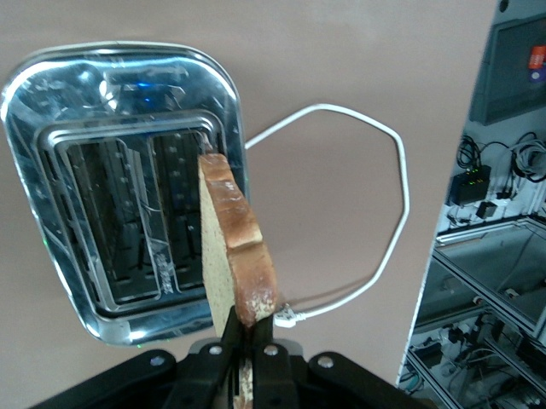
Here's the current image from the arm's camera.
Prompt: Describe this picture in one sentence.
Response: A black robot gripper holds a slice of bread beside a shiny metal toaster on a beige surface, with a white cord nearby and equipment and cables off to the right.

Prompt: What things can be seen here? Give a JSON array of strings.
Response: ["toaster", "slice of bread", "black gripper", "white cord", "beige tabletop", "dark cables", "metal frame"]

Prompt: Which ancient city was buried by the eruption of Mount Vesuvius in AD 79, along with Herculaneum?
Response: Pompeii

Prompt: Is pixel [117, 388] more than 0.2 meters from where the picture was taken? Write 1 for yes and 0 for no.
Response: 0

Prompt: does the bread at [235, 247] sit further than 0.061 meters away from the lens
Write 1 for yes and 0 for no.
Response: 1

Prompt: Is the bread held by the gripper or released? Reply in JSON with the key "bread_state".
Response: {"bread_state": "held"}

